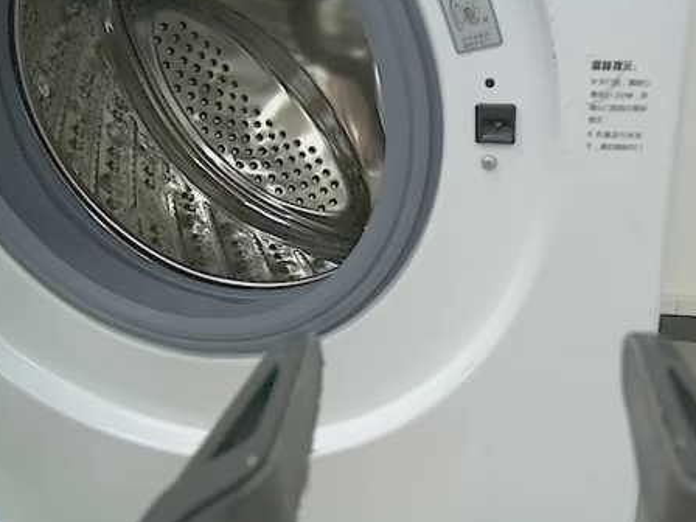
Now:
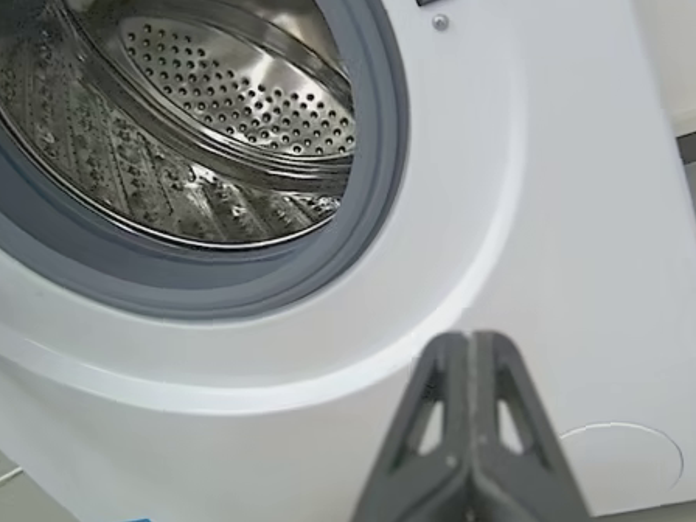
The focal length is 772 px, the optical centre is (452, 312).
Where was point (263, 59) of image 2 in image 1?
[280, 97]
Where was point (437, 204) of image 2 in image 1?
[416, 316]
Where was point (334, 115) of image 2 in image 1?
[327, 174]
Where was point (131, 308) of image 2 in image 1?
[69, 297]
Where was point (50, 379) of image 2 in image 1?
out of view
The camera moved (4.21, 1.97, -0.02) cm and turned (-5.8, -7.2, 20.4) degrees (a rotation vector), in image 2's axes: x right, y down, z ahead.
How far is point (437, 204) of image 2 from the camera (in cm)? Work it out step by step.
Same point in image 1: (416, 316)
Lens distortion: small
With the camera's turn undone = (416, 316) rotated by (5.8, 7.2, -20.4) degrees = (501, 234)
Disparity in x = 501 − 437 = 64 px
Pixels from centre = 501 − 452 = 49 px
Depth = (focal length × move right − pixels from centre × move ahead) / disparity = (772 × 4.21 − 49 × (-0.02)) / 64 = (3250.12 − (-0.98)) / 64 = 3251.1 / 64 = 50.8 cm
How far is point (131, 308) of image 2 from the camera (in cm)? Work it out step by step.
Same point in image 1: (69, 297)
Lens distortion: small
With the camera's turn undone = (69, 297) rotated by (5.8, 7.2, -20.4) degrees = (186, 334)
Disparity in x = 186 − 131 = 55 px
Pixels from centre = 186 − 452 = -266 px
Depth = (focal length × move right − pixels from centre × move ahead) / disparity = (772 × 4.21 − (-266) × (-0.02)) / 55 = (3250.12 − 5.32) / 55 = 3244.8 / 55 = 59.0 cm
